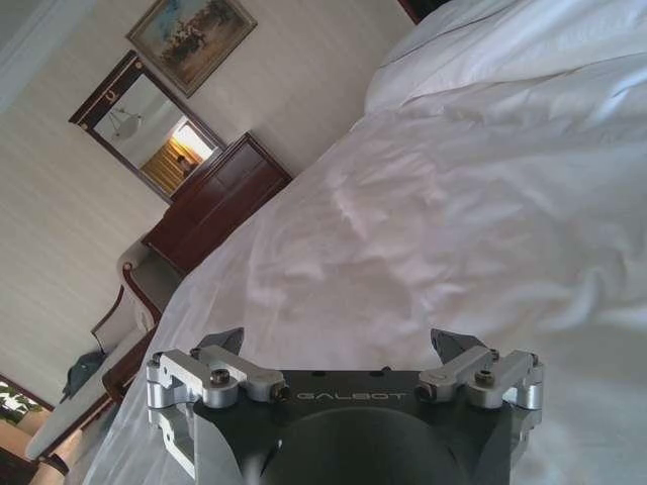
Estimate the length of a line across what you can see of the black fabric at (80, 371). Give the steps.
Physical span ≈ 45.0 cm
Edge pixels: (63, 390), (99, 352)
Span in pixels = √((99 - 63)² + (390 - 352)²) = 52 px
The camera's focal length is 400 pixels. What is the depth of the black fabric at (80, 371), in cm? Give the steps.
Distance from the camera = focal length × physical span / span in pixels = 400 × 45.0 / 52 = 346.2 cm
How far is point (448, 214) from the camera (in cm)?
47.0
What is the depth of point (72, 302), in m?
3.542
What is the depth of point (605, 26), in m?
0.434
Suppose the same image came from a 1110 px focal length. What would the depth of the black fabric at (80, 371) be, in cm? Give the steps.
Distance from the camera = focal length × physical span / span in pixels = 1110 × 45.0 / 52 = 960.6 cm
